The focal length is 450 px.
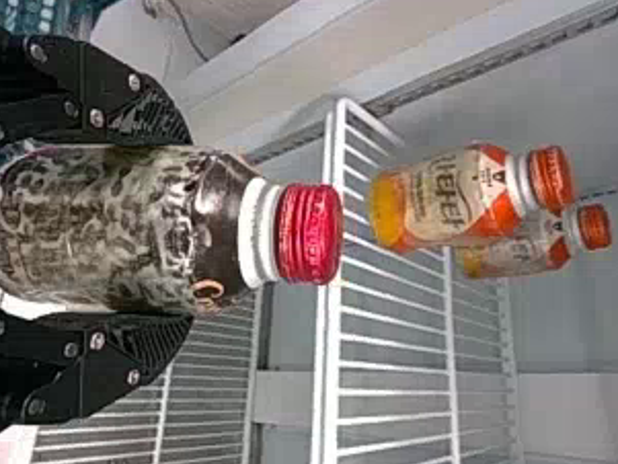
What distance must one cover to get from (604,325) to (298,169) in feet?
1.218

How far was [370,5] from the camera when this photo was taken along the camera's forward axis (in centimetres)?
26.0

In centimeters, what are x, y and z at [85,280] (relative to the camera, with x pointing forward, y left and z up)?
(15.5, 7.5, -1.6)

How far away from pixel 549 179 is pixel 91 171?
0.241 metres

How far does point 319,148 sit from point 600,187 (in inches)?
12.26

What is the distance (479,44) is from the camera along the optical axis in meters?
0.282

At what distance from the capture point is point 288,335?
2.602 ft

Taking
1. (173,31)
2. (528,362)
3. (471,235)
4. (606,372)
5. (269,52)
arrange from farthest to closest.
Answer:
(173,31)
(528,362)
(606,372)
(269,52)
(471,235)

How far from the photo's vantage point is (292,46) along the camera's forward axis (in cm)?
29.9

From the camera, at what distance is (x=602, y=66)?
293 mm

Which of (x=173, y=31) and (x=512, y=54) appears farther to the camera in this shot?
(x=173, y=31)

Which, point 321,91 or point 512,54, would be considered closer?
point 512,54

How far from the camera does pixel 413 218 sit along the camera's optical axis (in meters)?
0.299

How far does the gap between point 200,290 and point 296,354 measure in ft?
2.119

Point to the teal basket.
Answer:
(21, 7)

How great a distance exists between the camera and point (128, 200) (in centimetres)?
15.6

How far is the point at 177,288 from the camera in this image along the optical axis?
0.499 ft

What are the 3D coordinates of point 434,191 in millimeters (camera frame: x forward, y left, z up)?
(287, -82, 26)
